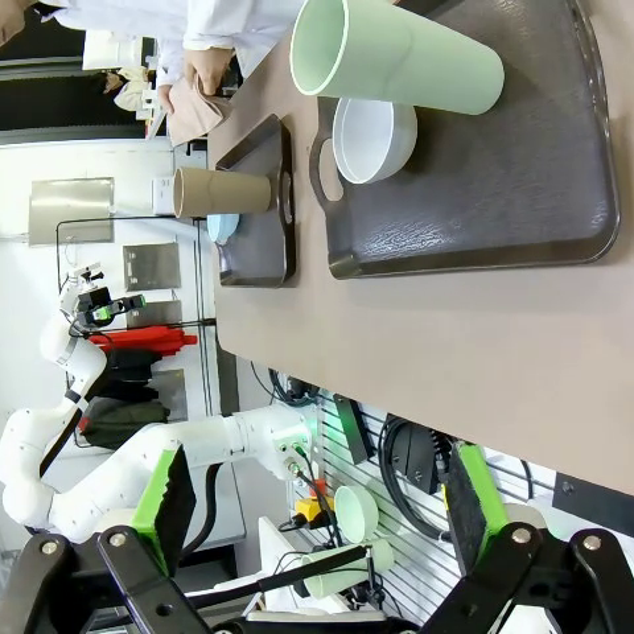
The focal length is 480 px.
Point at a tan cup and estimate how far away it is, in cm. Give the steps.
Position in the image: (205, 192)
Edge pixels: (221, 172), (221, 213)
Apparent size = 213 - 172 = 41 px
Real size ~ 6.9 cm
Depth = focal length * real size / apparent size = 480 * 6.9 / 41 = 80.8 cm
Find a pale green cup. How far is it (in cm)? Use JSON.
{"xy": [361, 49], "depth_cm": 26.8}
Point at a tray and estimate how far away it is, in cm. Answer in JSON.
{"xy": [501, 188], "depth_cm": 36.4}
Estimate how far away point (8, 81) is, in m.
3.476
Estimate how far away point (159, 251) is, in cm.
427.6
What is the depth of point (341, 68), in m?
0.276
